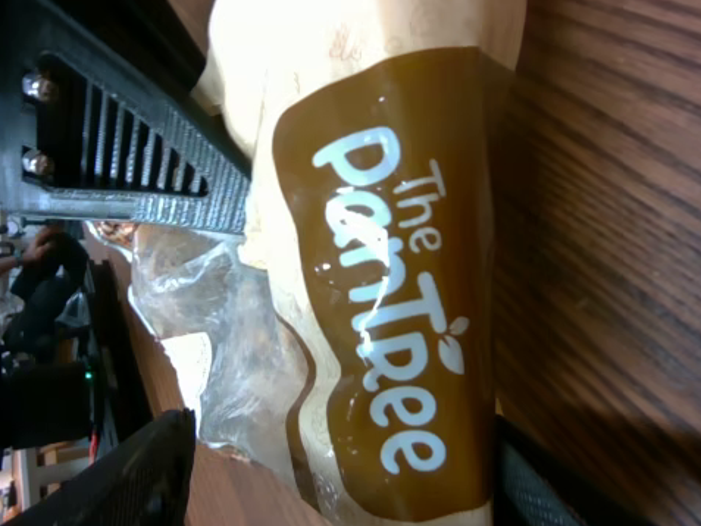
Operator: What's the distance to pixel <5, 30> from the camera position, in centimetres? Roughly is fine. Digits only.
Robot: 11
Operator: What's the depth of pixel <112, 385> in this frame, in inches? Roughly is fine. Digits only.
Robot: 15
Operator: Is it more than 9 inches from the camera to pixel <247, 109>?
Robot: No.
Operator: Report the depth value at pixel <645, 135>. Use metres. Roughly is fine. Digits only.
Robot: 0.10
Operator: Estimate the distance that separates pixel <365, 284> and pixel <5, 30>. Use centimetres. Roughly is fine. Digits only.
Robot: 11
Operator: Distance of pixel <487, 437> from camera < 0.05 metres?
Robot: No.
